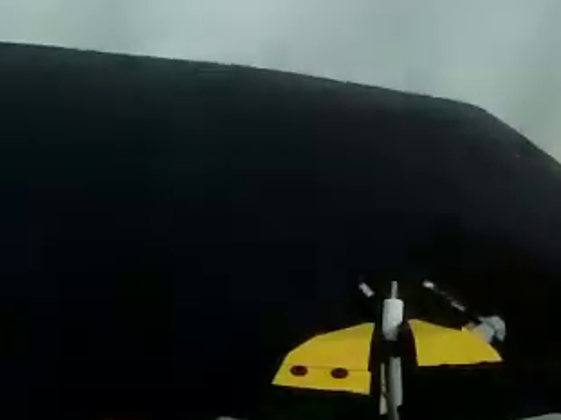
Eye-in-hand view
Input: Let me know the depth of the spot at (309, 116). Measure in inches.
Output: roughly 14.4 in
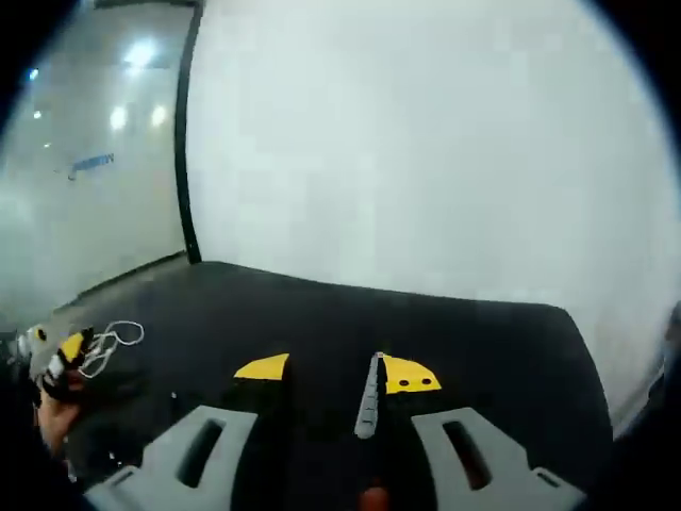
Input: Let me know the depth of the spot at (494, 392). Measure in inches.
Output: roughly 7.2 in
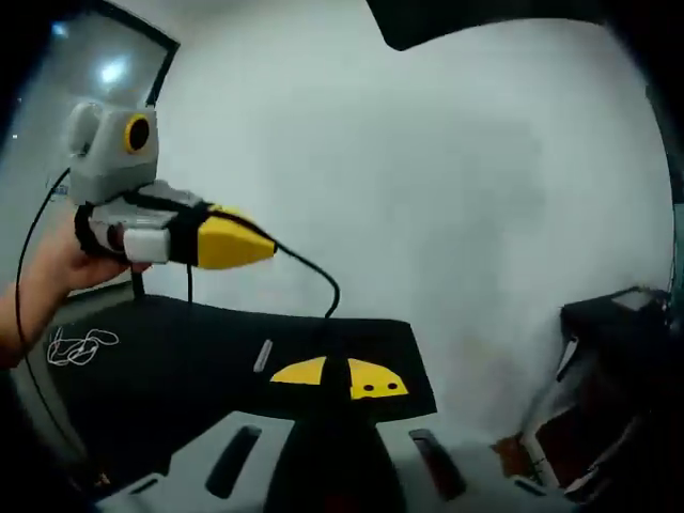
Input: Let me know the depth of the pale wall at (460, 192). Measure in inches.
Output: roughly 23.6 in
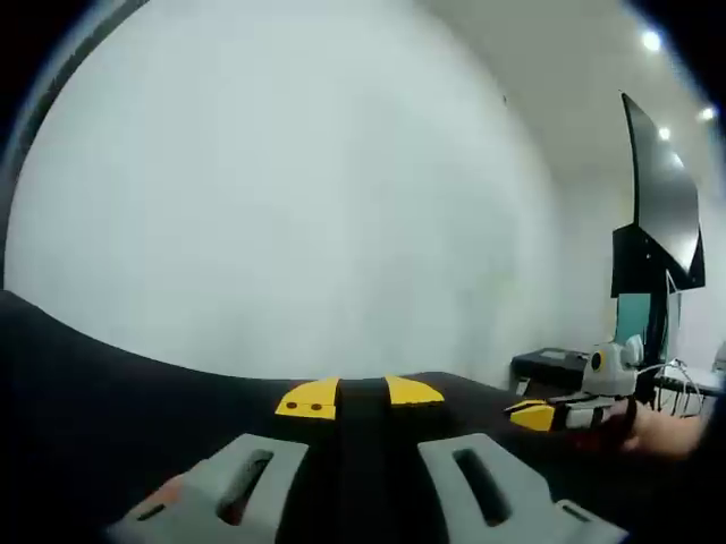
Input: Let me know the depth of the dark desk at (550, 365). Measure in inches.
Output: roughly 37.2 in
